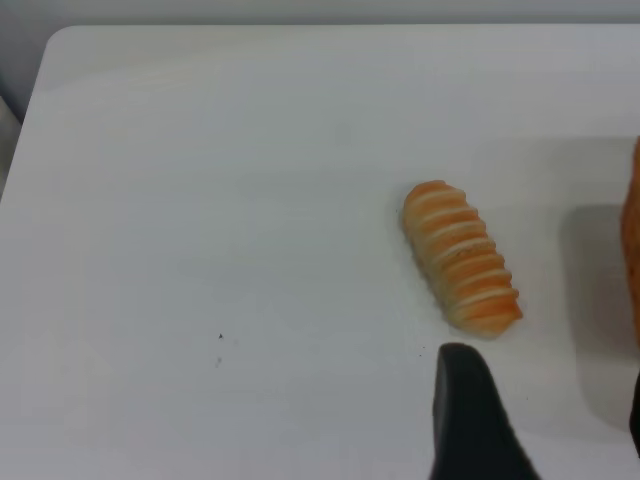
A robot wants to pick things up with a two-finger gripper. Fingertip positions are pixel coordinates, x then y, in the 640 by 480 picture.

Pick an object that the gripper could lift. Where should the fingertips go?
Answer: [[413, 274], [499, 248]]

